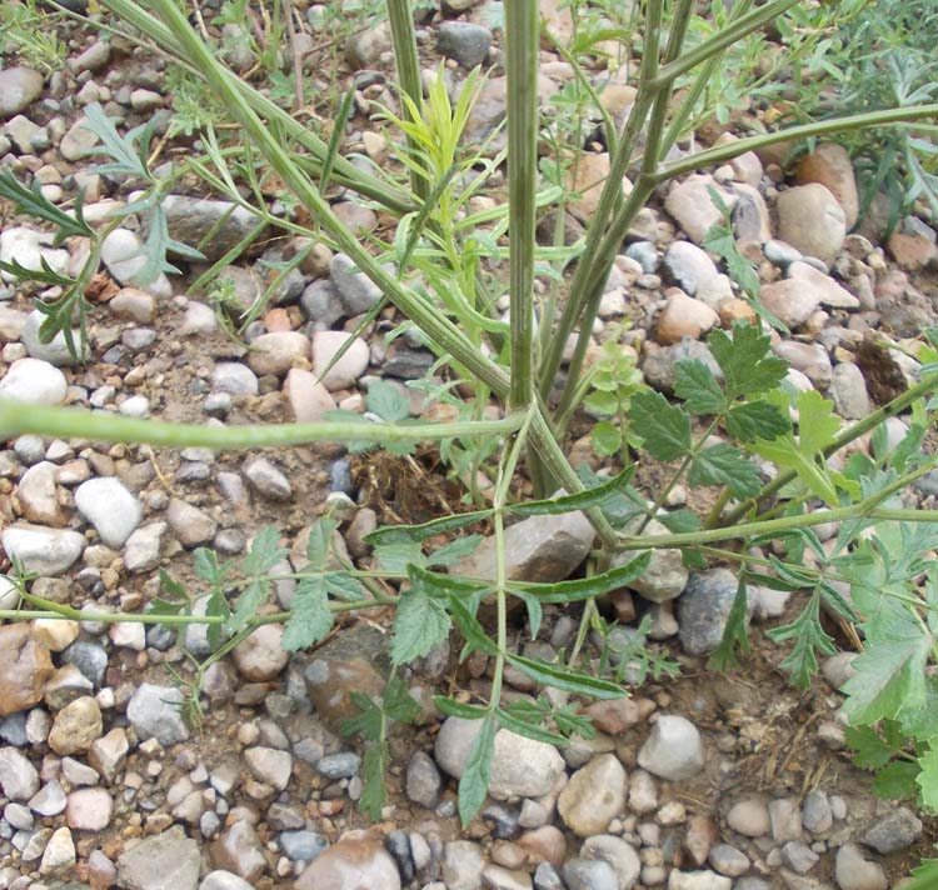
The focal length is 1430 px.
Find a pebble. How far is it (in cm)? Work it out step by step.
Location: (507, 761)
Endpoints: (437, 739), (558, 778)
Apparent size = √((558 − 437)² + (778 − 739)²) = 127 px
Physical size ≈ 5.3 cm
Depth = focal length × physical size ÷ apparent size = 1430 × 5.3 ÷ 127 = 59.7 cm
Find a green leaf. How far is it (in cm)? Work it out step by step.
Location: (575, 499)
Endpoints: (514, 515), (634, 474)
Apparent size = √((634 − 514)² + (515 − 474)²) = 127 px
Physical size ≈ 4.1 cm
Depth = focal length × physical size ÷ apparent size = 1430 × 4.1 ÷ 127 = 46.2 cm
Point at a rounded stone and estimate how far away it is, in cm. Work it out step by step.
Location: (673, 749)
Endpoints: (668, 779), (678, 716)
Apparent size = √((678 − 668)² + (779 − 716)²) = 64 px
Physical size ≈ 2.7 cm
Depth = focal length × physical size ÷ apparent size = 1430 × 2.7 ÷ 64 = 60.3 cm
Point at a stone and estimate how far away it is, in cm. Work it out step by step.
Location: (535, 549)
Endpoints: (452, 570), (594, 534)
Apparent size = √((594 − 452)² + (570 − 534)²) = 146 px
Physical size ≈ 6.4 cm
Depth = focal length × physical size ÷ apparent size = 1430 × 6.4 ÷ 146 = 62.7 cm
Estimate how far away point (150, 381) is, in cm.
68.6
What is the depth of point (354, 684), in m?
0.601
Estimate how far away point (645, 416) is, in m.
0.545
